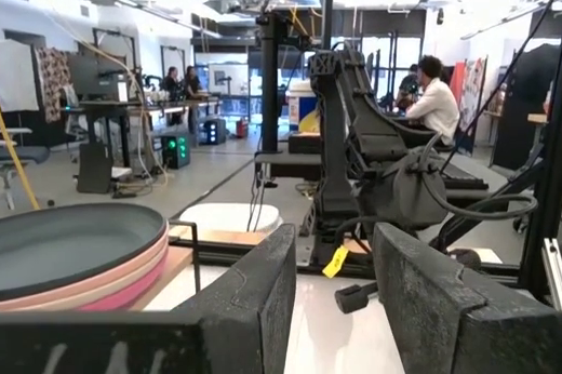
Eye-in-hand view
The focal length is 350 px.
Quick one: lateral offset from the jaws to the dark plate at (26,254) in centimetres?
From here, 27.5 centimetres left.
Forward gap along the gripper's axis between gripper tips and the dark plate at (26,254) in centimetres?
About 19.0 centimetres along the axis.
